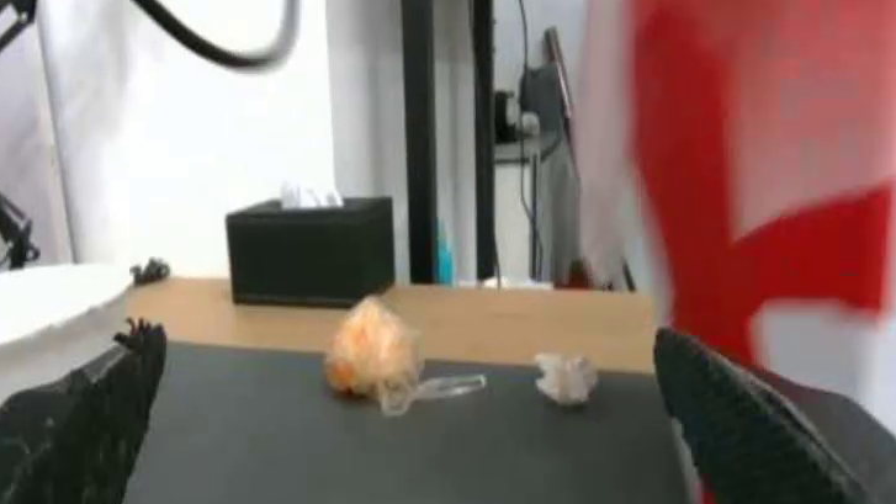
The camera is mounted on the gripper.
How long do you think the white scrap at (565, 378) is? I need it in centimeters.
Answer: ~4.6cm
How far off is the white scrap at (565, 378) from whoever took this picture? I need it in centimeters.
Answer: ~47.8cm
